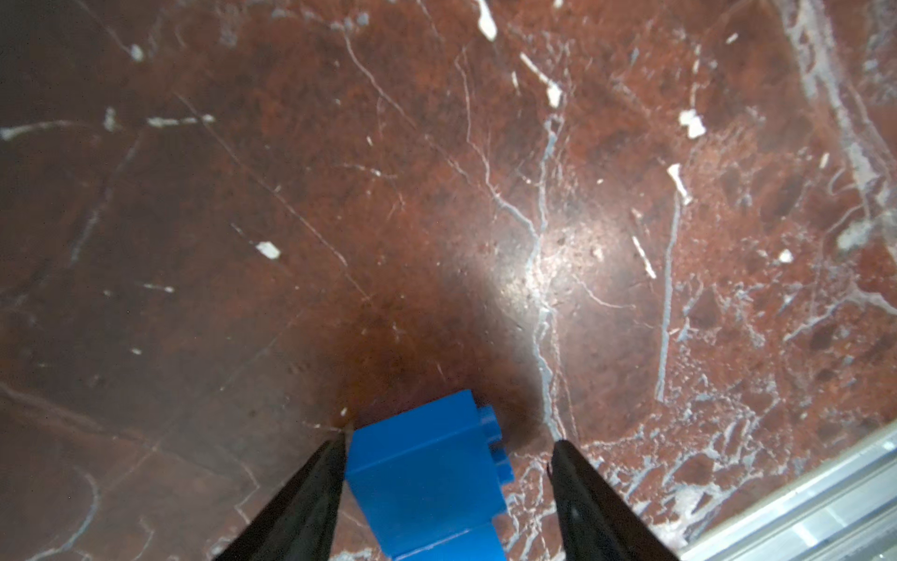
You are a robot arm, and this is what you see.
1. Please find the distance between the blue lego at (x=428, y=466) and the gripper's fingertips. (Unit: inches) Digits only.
0.4
